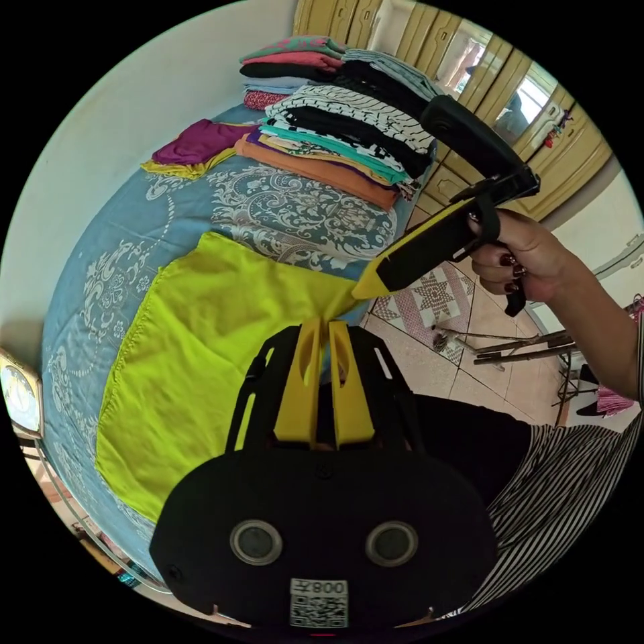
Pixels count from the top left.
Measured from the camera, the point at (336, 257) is 54.4 cm away.
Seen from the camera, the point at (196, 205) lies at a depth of 55.2 cm.
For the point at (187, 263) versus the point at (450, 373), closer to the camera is the point at (187, 263).
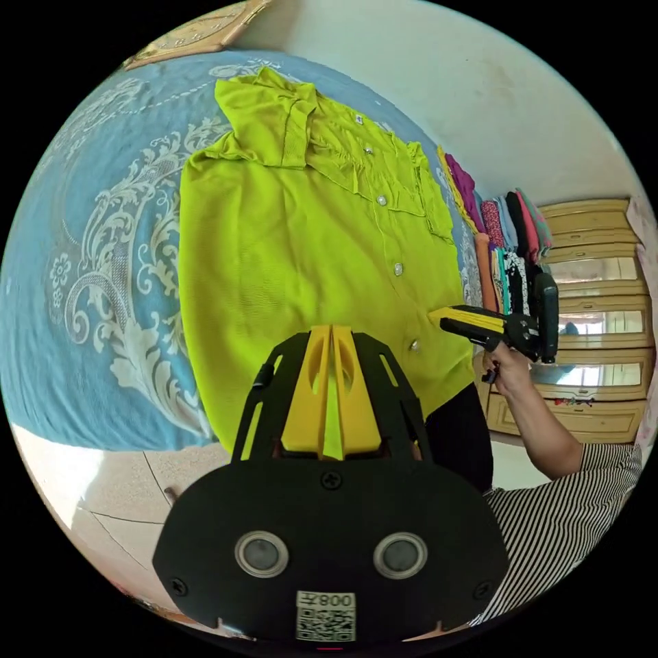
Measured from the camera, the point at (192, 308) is 23.1 cm away.
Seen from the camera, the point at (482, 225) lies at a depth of 106.9 cm.
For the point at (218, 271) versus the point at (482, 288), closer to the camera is the point at (218, 271).
